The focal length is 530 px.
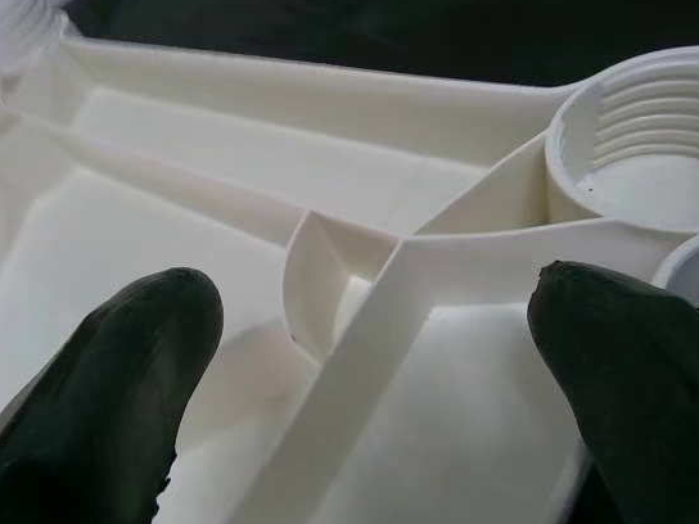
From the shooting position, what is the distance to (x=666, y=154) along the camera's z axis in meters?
0.153

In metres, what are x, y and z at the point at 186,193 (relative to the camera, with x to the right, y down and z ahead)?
(-0.071, -0.030, 0.226)

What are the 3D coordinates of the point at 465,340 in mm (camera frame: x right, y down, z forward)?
(32, 22, 145)

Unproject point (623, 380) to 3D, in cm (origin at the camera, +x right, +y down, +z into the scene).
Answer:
(3.9, 1.7, 7.5)

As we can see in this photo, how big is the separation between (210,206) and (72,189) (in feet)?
0.348

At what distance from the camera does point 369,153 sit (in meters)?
0.208

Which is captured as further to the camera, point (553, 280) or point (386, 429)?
point (386, 429)

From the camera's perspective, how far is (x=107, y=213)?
0.821 ft

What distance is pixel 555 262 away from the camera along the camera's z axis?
9.9cm

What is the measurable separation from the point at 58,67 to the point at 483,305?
0.933 feet

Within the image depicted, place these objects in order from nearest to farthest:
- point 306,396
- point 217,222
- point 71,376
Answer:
point 71,376 < point 306,396 < point 217,222

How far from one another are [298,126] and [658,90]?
0.454ft

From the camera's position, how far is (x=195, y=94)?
0.855 feet

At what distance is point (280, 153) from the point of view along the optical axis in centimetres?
22.8

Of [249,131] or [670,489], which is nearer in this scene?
[670,489]

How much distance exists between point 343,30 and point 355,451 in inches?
8.89

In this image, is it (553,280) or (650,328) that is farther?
(553,280)

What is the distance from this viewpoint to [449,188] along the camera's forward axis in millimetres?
182

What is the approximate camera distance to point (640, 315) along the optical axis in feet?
0.235

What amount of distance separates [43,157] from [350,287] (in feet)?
0.673

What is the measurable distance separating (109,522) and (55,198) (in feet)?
0.834

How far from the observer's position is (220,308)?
0.335 ft

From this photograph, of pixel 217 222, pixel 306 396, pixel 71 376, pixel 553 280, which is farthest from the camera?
pixel 217 222
